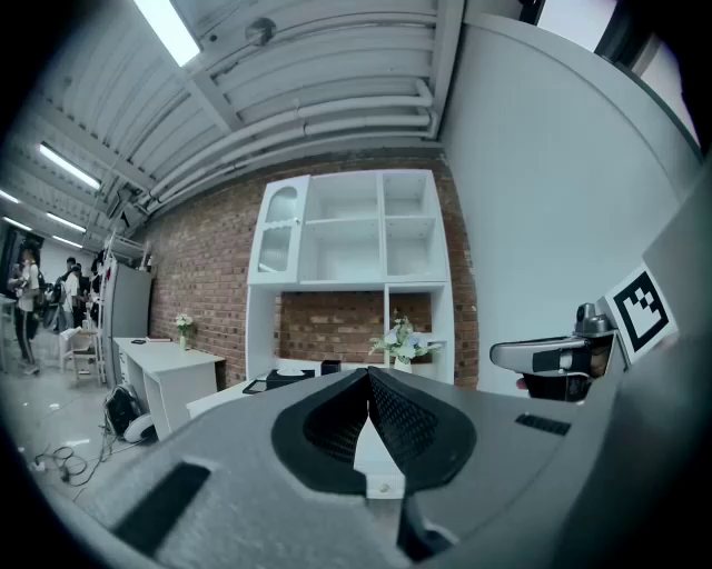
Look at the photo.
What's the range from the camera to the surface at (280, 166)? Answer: 131.5cm
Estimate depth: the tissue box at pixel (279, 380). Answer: 57.8cm
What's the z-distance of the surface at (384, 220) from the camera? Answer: 77.4cm
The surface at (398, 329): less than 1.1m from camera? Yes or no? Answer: yes
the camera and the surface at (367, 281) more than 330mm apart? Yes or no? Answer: yes
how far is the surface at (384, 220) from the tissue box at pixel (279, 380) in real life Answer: 83.9cm
